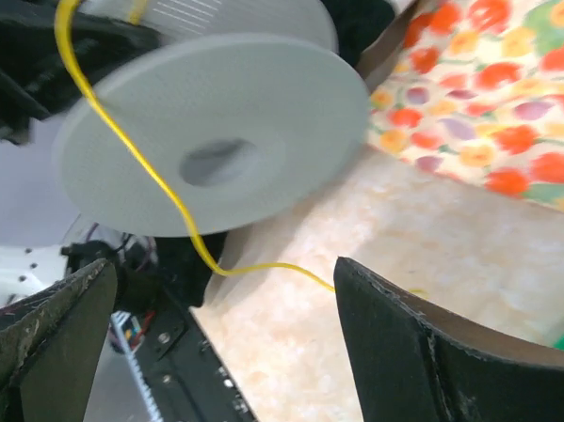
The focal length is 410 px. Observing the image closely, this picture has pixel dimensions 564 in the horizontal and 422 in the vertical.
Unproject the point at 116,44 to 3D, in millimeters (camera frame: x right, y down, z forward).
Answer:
(-91, -92, 214)

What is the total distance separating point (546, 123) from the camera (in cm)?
38.3

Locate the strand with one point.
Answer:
[147, 170]

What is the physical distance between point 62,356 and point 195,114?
141mm

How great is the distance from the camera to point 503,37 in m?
0.43

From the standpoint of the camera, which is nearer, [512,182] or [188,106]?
[188,106]

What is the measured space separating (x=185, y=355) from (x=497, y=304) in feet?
1.19

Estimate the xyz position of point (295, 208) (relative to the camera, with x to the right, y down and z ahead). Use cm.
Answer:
(1.5, -0.4, 51.5)

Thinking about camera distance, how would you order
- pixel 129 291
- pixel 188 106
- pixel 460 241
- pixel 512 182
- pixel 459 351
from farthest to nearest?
pixel 129 291 → pixel 460 241 → pixel 512 182 → pixel 188 106 → pixel 459 351

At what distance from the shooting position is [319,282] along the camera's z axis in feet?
1.52

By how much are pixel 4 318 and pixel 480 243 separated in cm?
39.0

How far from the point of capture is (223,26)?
239 mm

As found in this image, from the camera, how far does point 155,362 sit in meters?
0.54

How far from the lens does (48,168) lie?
28.18 inches

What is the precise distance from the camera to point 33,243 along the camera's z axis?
0.78 metres

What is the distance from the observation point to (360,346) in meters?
0.12

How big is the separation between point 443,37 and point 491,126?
130 mm

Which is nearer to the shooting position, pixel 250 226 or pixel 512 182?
pixel 512 182
